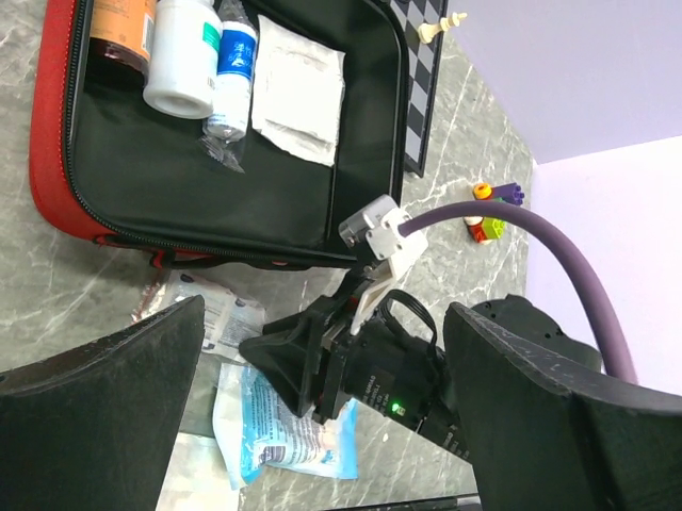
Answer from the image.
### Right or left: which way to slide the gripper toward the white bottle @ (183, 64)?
Left.

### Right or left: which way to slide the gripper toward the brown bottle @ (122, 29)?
Left.

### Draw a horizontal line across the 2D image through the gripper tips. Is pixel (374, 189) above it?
Yes.

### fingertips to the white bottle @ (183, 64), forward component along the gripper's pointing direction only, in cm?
18.5 centimetres forward.

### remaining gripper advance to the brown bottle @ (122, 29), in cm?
I'd say 17.3 centimetres.

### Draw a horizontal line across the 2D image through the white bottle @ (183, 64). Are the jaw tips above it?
No.

